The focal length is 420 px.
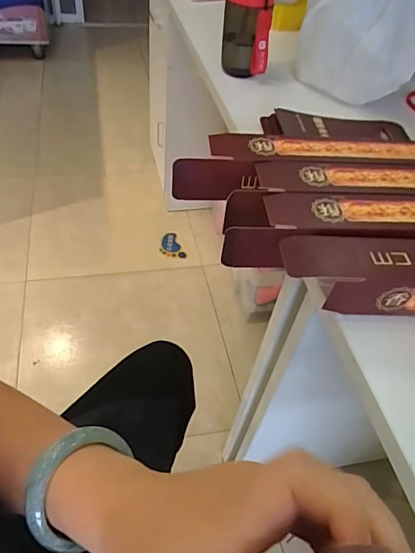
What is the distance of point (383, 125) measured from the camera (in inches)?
28.97

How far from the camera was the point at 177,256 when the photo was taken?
1.626 m

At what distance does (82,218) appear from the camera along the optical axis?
1.667 meters

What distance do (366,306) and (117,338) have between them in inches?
39.63

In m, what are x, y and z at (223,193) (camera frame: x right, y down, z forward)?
(0.020, -0.110, 0.560)

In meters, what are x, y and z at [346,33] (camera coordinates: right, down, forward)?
(0.233, -0.410, 0.729)

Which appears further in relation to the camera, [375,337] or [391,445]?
[375,337]

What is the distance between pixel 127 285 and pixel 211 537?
135.5 cm

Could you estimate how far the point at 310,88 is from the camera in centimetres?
84.7

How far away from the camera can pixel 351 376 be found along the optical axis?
0.418 meters

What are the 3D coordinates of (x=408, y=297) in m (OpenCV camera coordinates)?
(0.201, 0.021, 0.432)

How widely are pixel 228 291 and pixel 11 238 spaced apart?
2.690 ft

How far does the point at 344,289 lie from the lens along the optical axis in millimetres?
421

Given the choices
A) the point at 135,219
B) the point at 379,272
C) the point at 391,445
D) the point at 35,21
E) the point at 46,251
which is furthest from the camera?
the point at 35,21

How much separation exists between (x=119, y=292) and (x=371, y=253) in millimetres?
1144

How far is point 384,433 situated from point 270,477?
250 mm

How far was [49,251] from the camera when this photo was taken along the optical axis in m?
1.556

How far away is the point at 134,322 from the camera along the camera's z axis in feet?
4.519

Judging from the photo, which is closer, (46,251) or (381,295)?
(381,295)

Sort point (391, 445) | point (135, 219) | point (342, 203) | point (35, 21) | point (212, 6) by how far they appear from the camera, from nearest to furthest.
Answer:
1. point (391, 445)
2. point (342, 203)
3. point (212, 6)
4. point (135, 219)
5. point (35, 21)

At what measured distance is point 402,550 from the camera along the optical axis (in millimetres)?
165

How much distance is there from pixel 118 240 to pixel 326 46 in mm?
1073
